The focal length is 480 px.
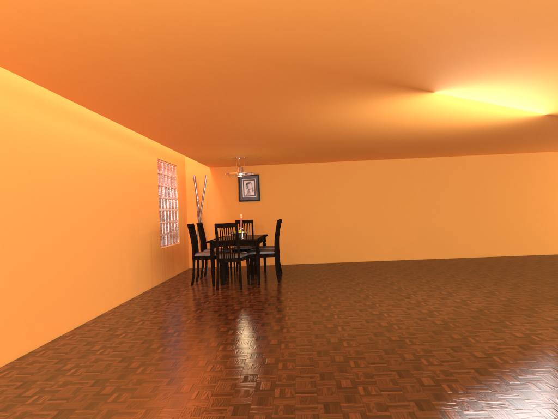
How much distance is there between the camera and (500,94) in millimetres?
3602

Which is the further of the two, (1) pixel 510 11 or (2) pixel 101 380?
(2) pixel 101 380

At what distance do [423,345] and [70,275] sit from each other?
2838 mm

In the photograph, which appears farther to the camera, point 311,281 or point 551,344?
point 311,281

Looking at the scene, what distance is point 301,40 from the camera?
2286 mm

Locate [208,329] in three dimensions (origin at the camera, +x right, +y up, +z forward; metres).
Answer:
(-0.56, -0.95, 3.82)

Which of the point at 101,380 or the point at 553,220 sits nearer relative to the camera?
the point at 101,380

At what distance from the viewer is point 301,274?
688cm

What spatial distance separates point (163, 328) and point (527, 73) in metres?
3.22

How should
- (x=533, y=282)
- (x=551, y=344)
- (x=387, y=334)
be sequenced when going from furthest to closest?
(x=533, y=282) > (x=387, y=334) > (x=551, y=344)

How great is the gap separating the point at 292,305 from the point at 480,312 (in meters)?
1.68

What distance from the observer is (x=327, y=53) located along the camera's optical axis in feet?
8.20

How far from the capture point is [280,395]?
2.40 metres

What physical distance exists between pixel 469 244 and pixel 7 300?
23.1ft

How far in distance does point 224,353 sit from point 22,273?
59.6 inches

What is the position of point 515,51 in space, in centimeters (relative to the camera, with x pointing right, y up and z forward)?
(127, 85, 259)

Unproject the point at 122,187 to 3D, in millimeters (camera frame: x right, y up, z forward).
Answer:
(-1720, 236, 5305)

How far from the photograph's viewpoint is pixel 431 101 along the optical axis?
12.3 ft

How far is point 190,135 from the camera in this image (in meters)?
4.88

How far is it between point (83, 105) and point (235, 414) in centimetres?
238

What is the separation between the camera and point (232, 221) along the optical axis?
8.30m

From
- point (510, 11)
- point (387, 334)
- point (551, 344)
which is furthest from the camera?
point (387, 334)

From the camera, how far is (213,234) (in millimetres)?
8319
